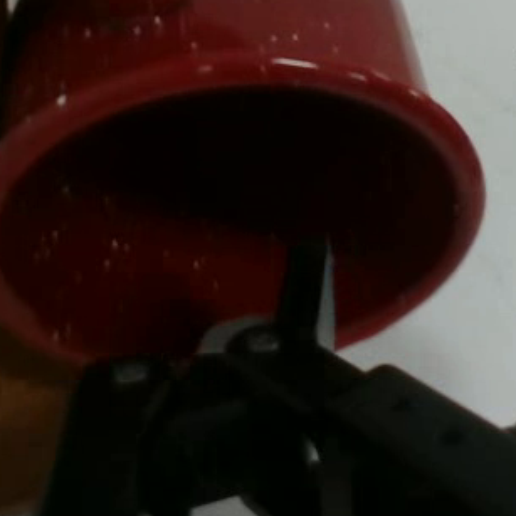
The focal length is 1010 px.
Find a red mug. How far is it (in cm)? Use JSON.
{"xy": [219, 105], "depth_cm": 27.3}
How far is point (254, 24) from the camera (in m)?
0.17
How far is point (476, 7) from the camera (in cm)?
39.8
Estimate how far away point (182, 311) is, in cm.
23.4
